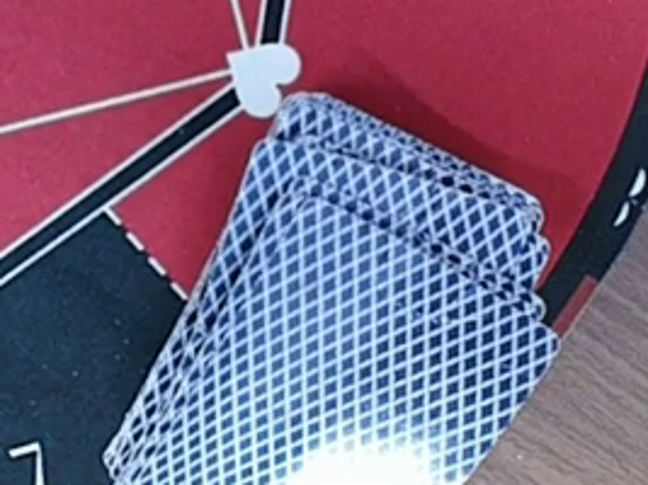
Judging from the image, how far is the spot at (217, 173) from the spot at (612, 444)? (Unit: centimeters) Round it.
That's roughly 13 cm.
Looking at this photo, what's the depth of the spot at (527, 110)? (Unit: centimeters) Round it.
Its depth is about 18 cm.
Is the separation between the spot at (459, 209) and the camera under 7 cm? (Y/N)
N
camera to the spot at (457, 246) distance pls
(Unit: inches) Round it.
Somewhere near 6 in.
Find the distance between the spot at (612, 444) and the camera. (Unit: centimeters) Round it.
Estimated at 21 cm.
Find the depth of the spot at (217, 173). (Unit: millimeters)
179 mm, roughly.
